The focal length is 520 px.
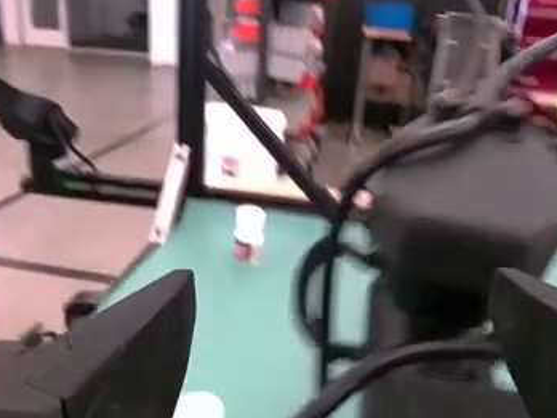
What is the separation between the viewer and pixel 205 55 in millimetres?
702

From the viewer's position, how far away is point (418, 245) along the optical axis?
0.179m

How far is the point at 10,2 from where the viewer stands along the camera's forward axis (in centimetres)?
494.1

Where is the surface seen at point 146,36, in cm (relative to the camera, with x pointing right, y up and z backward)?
(-131.0, 172.0, -513.3)

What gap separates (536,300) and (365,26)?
3950mm

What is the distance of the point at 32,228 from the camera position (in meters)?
2.502

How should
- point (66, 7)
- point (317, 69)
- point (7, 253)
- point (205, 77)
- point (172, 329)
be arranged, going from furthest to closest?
point (66, 7), point (317, 69), point (7, 253), point (205, 77), point (172, 329)

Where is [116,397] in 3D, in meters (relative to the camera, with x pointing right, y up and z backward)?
(-0.022, -0.026, -0.071)

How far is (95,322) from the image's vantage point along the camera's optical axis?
0.079m

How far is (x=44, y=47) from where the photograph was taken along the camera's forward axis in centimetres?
535.1

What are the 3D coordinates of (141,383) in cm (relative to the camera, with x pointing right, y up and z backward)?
(-2.1, -2.6, -7.9)

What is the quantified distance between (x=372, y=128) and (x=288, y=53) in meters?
1.431

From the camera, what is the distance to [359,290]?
60.0 centimetres

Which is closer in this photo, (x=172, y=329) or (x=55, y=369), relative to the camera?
(x=55, y=369)

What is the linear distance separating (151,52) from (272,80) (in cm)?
283.3

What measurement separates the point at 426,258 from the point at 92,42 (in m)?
5.576

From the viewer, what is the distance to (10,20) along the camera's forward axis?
5.005m

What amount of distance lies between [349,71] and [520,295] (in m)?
4.053

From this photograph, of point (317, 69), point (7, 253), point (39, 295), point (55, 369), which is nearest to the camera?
point (55, 369)

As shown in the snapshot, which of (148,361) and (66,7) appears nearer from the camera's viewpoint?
(148,361)

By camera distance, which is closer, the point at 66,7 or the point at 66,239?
the point at 66,239

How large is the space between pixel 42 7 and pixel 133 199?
5043mm

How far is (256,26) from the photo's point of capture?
258.2 cm
